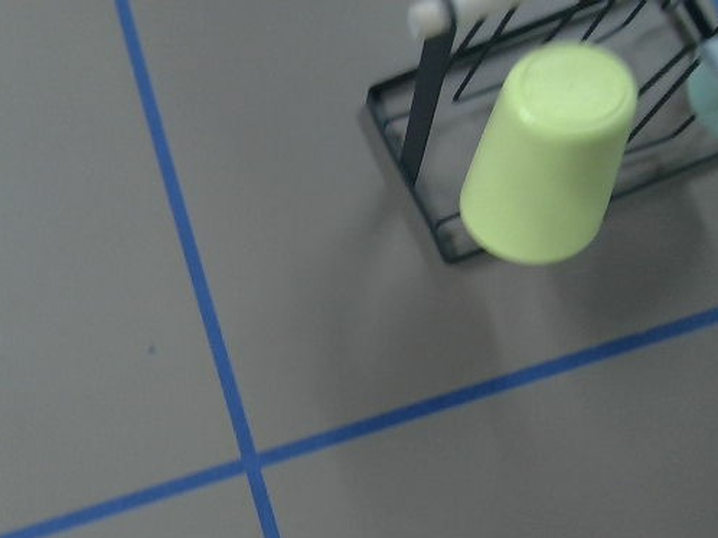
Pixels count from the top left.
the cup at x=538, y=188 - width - 6.4 centimetres
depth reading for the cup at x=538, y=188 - 31.2 centimetres
